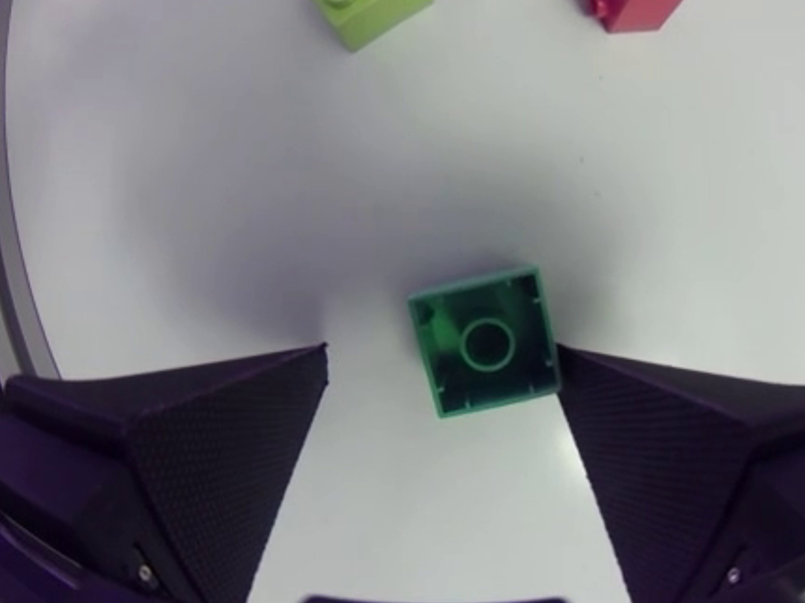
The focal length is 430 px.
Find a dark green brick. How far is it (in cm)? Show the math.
Position in the image: (485, 341)
Opposite edges: (471, 283), (500, 405)
Apparent size = √((500 - 471)² + (405 - 283)²) = 125 px
Actual size ≈ 3.2 cm
Depth = focal length × actual size / apparent size = 430 × 3.2 / 125 = 11.0 cm
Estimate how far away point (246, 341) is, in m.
0.13
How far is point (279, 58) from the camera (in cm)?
12.4
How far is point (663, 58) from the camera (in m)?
0.12
